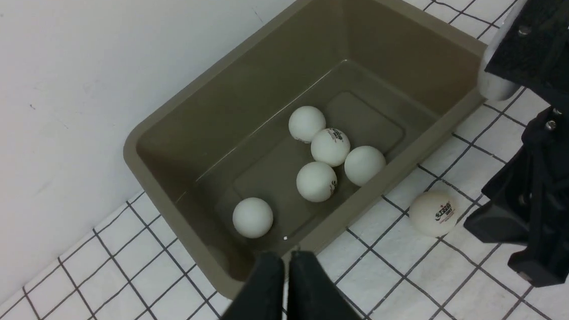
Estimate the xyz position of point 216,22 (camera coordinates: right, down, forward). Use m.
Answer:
(-0.070, -0.141, 0.470)

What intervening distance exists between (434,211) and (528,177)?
0.123 metres

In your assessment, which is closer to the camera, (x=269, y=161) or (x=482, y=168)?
(x=482, y=168)

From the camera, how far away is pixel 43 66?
0.383 meters

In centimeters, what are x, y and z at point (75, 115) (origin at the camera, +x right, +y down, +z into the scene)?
(-19.6, -4.2, 42.7)

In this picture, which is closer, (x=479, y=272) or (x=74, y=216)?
(x=479, y=272)

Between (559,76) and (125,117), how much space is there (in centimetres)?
38.0

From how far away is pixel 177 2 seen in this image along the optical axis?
430mm

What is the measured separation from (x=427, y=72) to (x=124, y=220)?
0.360 meters

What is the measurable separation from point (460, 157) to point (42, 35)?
0.387m

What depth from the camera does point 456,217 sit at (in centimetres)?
39.1

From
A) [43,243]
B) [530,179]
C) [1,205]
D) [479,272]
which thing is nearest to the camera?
[530,179]

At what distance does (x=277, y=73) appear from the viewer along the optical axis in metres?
0.504

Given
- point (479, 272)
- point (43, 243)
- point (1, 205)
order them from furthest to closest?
point (43, 243)
point (1, 205)
point (479, 272)

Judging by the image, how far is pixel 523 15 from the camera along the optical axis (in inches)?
9.12

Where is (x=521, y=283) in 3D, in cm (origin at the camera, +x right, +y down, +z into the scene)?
(19.3, 10.1, 37.3)

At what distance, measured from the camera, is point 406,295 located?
0.390 meters

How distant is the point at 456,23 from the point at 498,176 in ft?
0.925

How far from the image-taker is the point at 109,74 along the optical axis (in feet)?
1.398

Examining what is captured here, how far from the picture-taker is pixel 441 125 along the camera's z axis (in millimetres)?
367

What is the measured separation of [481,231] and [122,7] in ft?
1.119

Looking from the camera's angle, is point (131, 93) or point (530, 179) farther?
point (131, 93)

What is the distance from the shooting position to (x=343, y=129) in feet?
1.630
